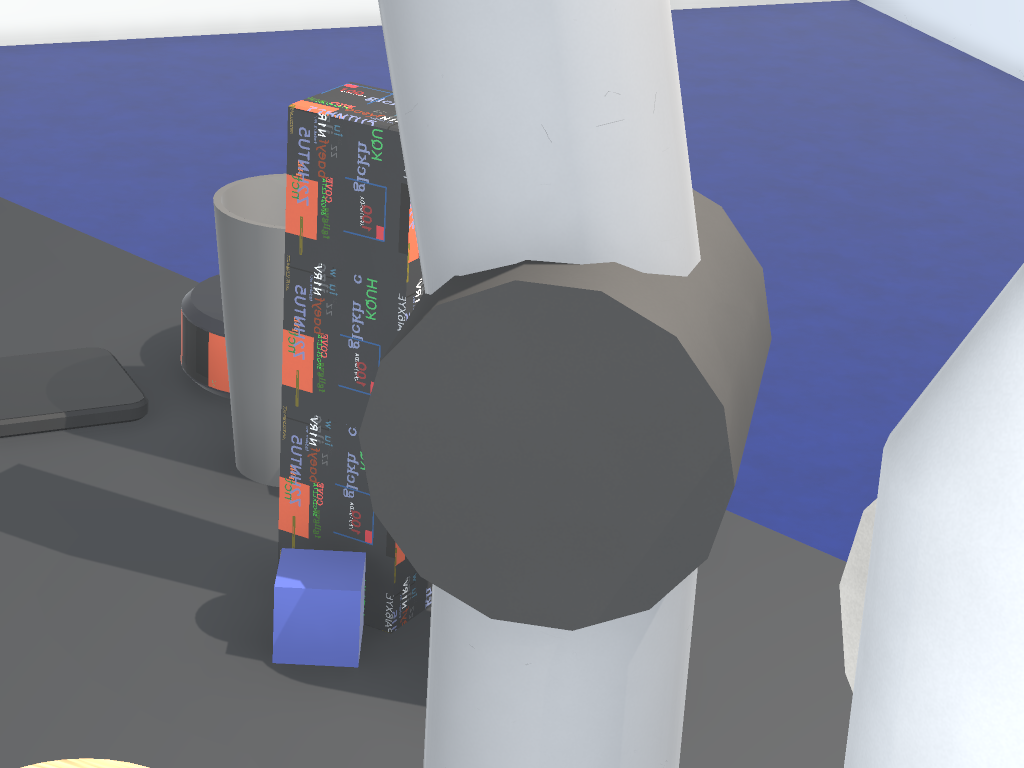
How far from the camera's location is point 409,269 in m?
0.849

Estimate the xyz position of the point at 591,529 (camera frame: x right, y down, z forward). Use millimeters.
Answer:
(19, 35, 607)

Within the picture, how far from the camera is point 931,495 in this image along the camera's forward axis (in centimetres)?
47.2

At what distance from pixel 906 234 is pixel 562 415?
9.846ft

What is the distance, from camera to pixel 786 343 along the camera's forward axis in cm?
312.7

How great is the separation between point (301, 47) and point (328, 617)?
347.5 cm

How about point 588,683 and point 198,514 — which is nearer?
point 588,683

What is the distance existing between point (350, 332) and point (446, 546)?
0.261m

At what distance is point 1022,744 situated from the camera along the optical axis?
46.9 cm

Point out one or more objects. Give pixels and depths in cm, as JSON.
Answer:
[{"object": "cube", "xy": [319, 607], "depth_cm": 86.9}]

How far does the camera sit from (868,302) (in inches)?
129.09

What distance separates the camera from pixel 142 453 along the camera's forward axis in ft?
3.387

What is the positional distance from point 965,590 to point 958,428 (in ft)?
0.100

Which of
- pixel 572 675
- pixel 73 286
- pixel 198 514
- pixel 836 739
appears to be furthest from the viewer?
pixel 73 286

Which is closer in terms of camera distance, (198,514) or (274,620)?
(274,620)

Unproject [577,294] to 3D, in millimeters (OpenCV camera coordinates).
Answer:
(15, -21, 586)

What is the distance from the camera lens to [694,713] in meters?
0.862

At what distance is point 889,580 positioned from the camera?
0.487m
